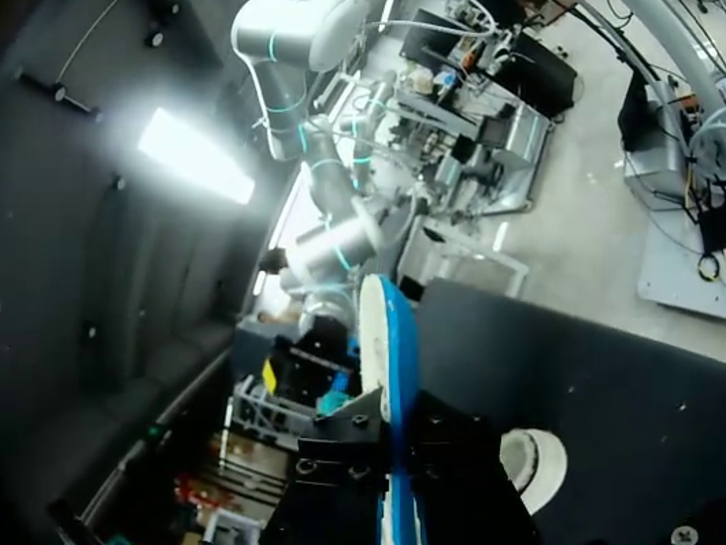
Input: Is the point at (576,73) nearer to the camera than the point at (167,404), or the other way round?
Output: the point at (576,73)
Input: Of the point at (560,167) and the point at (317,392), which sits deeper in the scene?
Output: the point at (560,167)
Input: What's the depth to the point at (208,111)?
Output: 8.4 feet
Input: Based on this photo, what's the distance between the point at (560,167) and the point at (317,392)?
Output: 5.7 feet
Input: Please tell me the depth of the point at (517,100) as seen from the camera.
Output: 5.2 feet
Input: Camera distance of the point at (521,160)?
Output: 5.2 feet
